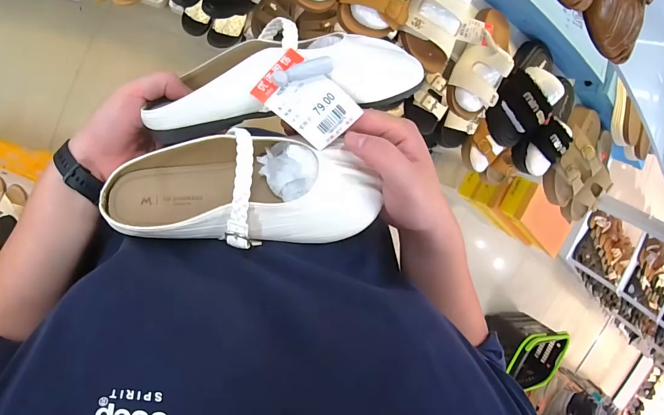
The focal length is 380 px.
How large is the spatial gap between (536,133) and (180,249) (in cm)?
67.6

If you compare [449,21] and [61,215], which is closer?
[61,215]

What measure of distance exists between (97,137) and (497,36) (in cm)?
66.1

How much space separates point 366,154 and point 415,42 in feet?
1.321

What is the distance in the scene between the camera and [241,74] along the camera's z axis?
248 millimetres

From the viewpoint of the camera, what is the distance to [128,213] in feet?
0.842

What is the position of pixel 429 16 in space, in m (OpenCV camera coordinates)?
(0.167, -0.309, 0.536)

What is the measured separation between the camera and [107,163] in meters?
0.255

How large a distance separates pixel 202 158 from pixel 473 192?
1.248 meters

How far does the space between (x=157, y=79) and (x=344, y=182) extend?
0.537 feet

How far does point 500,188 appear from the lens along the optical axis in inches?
49.55

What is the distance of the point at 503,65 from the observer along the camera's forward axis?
22.45 inches

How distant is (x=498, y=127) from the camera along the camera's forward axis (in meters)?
0.667

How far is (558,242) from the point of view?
4.047 ft

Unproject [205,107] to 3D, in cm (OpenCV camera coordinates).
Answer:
(-8.8, -7.5, 25.4)

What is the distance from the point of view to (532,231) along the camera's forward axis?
117.4 centimetres

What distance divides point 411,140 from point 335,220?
0.086m

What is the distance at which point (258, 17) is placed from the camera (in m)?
0.800

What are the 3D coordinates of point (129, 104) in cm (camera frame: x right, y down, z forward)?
(-14.8, -8.5, 25.0)
